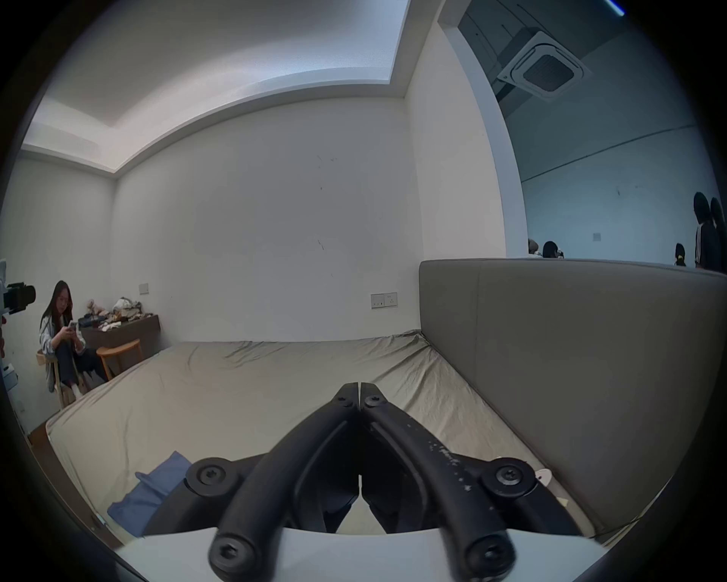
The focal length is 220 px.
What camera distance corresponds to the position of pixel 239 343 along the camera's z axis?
4.551 ft

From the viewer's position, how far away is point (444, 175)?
94.5 centimetres

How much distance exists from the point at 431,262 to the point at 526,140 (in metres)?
5.774

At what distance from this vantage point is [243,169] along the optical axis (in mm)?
1269

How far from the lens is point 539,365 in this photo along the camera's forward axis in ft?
1.229

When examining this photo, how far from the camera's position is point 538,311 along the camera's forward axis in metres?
0.391

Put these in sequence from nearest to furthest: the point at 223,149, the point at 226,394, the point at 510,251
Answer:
1. the point at 510,251
2. the point at 226,394
3. the point at 223,149

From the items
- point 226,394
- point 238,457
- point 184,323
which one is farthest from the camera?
point 184,323

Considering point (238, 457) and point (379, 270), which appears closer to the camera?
point (238, 457)

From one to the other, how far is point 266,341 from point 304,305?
1.327 ft

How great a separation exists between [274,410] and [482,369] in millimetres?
770

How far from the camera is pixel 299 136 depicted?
126.9 centimetres

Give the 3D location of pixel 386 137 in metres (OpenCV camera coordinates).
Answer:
(0.164, -1.121, 1.308)

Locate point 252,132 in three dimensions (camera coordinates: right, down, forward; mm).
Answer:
(-869, -1242, 1232)

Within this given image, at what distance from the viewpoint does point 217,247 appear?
4.353 ft

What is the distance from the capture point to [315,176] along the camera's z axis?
1.317 metres

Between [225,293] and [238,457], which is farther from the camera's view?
[225,293]

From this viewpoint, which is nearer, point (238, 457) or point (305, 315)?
point (238, 457)

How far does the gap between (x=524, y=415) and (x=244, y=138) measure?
7.230 feet

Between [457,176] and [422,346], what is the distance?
93.8 cm

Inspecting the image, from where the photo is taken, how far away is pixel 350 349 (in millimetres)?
1277

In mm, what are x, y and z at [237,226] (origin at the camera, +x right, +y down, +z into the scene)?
(-893, -465, 1320)

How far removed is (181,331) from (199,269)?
59.2 cm
